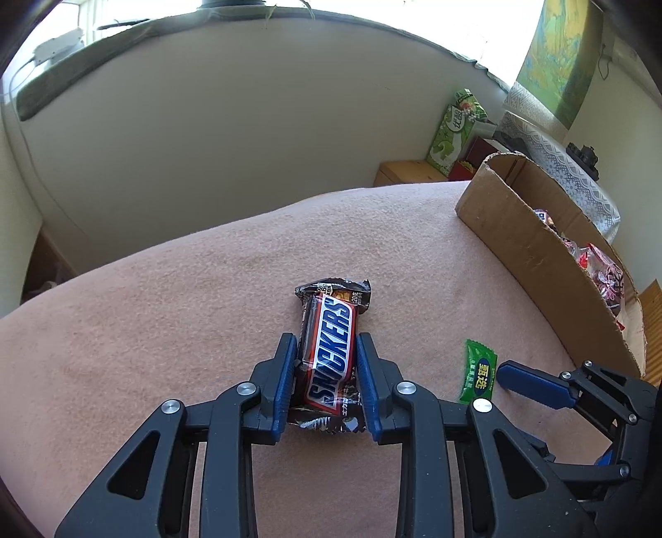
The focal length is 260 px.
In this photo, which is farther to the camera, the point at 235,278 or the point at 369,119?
the point at 369,119

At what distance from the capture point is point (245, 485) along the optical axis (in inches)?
1.72

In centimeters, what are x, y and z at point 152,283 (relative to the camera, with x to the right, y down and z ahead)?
(-10.7, 0.5, 13.1)

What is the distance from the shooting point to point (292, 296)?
5.57 inches

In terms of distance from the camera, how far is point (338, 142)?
0.598 meters

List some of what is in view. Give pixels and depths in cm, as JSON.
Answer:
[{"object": "pink blanket", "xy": [186, 290], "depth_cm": 13.3}, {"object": "green package", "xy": [453, 128], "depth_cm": 65.5}]

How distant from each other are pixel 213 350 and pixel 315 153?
593mm

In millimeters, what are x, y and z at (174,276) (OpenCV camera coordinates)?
(-93, 1, 136)

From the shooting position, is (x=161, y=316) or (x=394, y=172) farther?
(x=394, y=172)

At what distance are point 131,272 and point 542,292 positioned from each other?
307 mm

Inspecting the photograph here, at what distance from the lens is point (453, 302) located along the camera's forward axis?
15.4 cm

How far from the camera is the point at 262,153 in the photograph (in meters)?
0.523

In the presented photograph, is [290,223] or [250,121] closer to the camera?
[290,223]

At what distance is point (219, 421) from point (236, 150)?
1.801 ft

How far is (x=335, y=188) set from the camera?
0.735 meters

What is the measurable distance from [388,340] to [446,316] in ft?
0.147

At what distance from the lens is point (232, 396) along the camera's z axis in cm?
7.2

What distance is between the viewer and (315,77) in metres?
0.423
